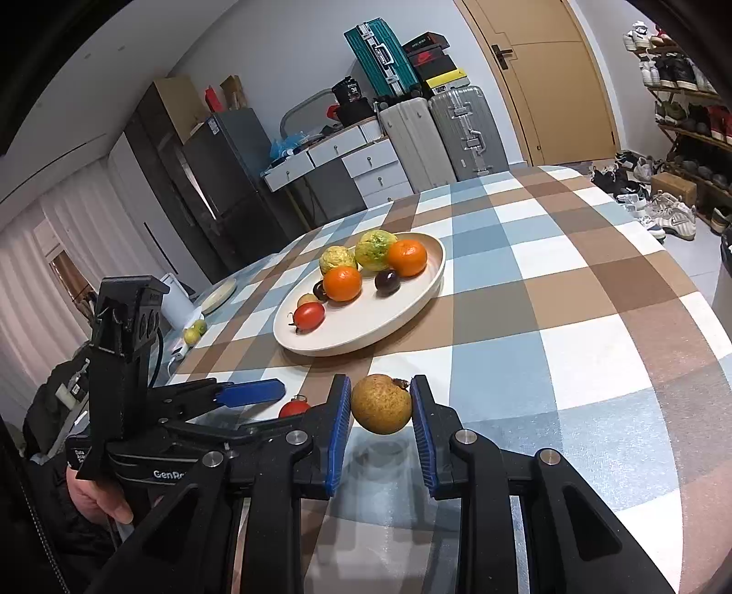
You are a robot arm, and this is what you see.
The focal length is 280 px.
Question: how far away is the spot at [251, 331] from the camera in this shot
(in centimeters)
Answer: 38.0 centimeters

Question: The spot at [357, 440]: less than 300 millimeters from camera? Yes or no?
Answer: yes

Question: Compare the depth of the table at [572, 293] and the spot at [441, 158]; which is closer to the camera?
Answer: the table at [572, 293]

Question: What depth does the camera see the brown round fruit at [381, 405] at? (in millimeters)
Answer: 111 millimeters

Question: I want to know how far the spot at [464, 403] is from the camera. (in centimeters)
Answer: 16.1 centimeters

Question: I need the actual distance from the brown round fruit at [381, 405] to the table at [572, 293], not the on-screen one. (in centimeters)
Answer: 17.8 centimeters

